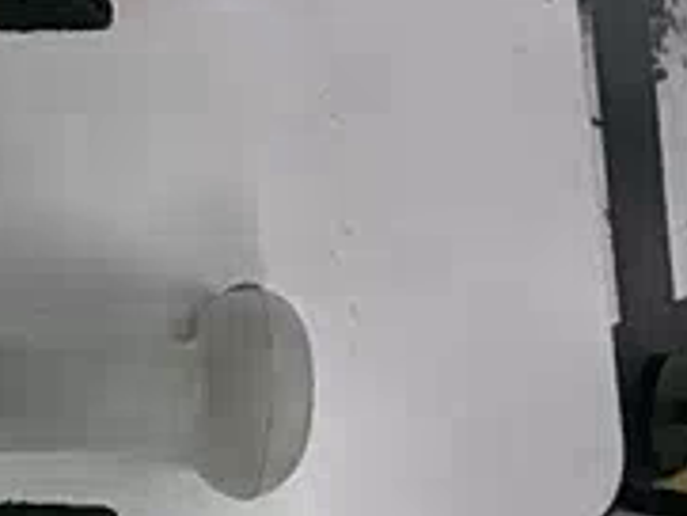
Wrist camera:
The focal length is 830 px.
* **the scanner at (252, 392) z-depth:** 9.2 inches
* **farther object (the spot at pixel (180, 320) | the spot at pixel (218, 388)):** the spot at pixel (180, 320)
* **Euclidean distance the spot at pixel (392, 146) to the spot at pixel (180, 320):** 5.4 inches
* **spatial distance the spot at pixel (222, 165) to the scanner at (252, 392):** 4.5 inches
